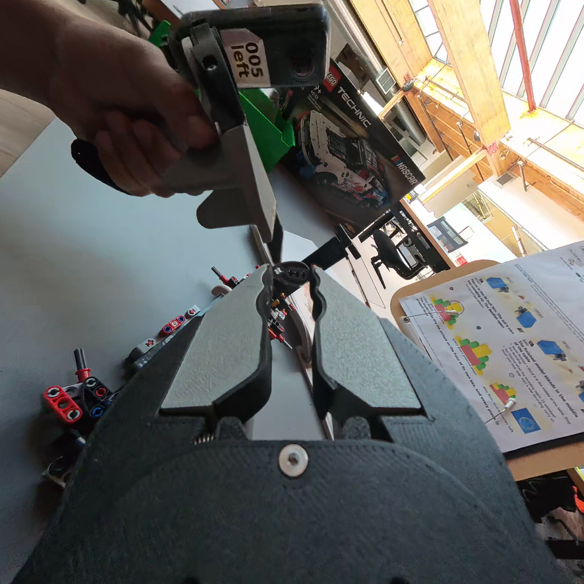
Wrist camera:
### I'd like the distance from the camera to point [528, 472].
The camera is 13.8 inches from point [528, 472].

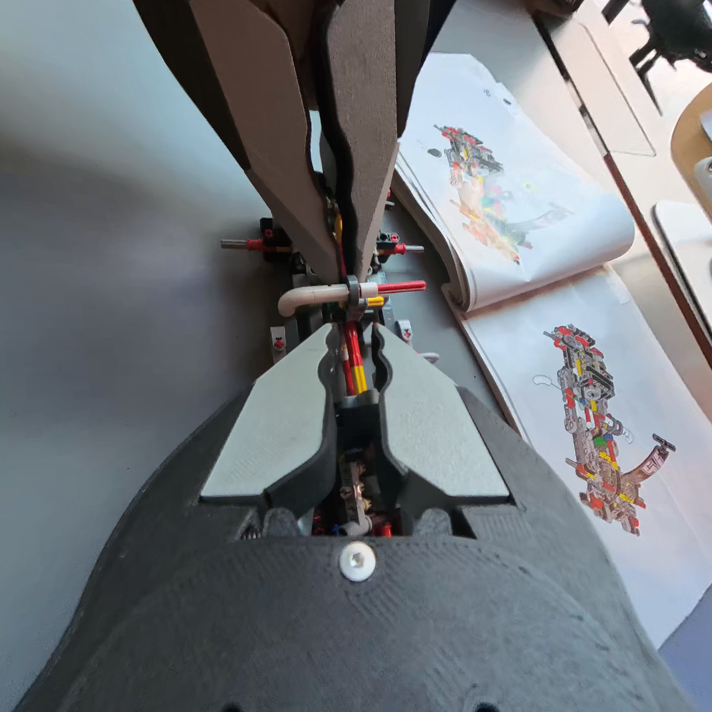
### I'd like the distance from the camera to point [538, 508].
The camera is 2.4 inches from point [538, 508].

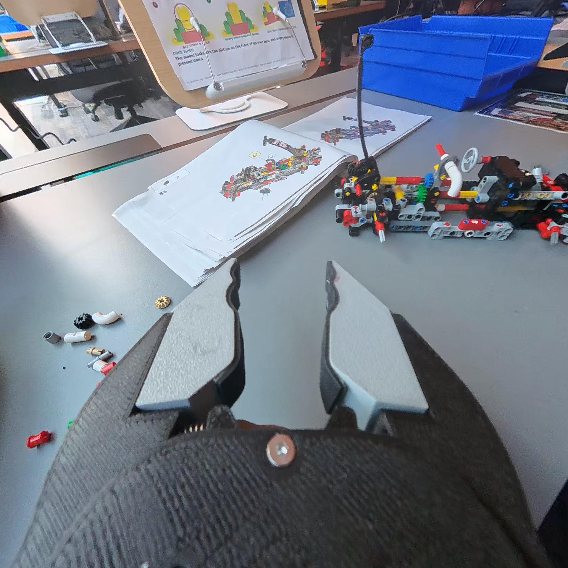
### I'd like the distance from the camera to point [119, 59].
The camera is 47.6 inches from point [119, 59].

